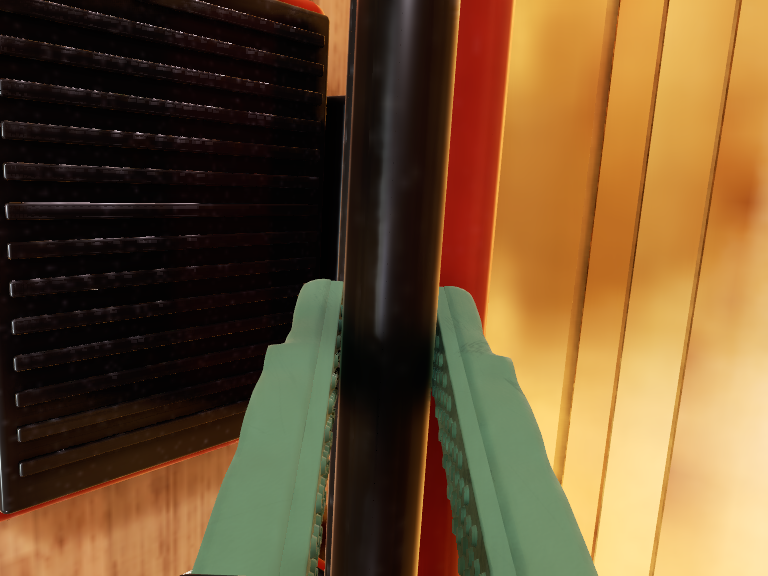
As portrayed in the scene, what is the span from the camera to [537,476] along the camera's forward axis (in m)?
0.10

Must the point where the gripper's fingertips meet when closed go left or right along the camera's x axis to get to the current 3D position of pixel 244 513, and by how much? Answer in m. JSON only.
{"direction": "left", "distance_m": 0.019}

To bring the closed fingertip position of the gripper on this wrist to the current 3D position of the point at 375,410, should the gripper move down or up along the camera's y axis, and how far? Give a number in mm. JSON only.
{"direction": "down", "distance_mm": 21}

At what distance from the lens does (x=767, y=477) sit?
17.87 inches

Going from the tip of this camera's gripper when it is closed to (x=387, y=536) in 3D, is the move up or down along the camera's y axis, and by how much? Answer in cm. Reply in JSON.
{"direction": "down", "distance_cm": 5.1}

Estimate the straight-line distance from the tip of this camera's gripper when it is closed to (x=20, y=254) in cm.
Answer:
20.6

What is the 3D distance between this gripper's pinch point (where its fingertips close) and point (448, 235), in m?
0.04

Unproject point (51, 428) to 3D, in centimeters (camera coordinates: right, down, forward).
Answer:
(-16.6, 7.0, 30.8)

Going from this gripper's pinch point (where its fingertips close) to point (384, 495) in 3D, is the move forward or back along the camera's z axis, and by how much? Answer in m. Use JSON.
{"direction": "back", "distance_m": 0.028}

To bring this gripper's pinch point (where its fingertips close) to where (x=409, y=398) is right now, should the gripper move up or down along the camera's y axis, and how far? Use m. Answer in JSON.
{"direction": "down", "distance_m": 0.018}

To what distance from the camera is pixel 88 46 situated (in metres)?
0.29

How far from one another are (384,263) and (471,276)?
7.3 cm

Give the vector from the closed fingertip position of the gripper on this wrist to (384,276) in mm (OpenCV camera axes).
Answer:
(0, -9, -38)

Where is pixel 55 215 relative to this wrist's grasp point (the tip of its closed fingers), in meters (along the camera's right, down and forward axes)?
(-0.157, -0.041, 0.125)

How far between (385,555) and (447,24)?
11.7 centimetres

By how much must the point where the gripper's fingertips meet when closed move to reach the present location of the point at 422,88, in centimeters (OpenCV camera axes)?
(0.7, -4.6, -4.4)

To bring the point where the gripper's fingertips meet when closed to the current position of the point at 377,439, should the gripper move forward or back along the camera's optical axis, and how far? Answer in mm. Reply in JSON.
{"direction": "back", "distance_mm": 31}

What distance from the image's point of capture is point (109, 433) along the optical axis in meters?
0.34

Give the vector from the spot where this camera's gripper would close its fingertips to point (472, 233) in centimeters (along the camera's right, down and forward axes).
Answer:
(2.7, -2.3, 2.6)

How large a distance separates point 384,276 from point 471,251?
7.1 cm
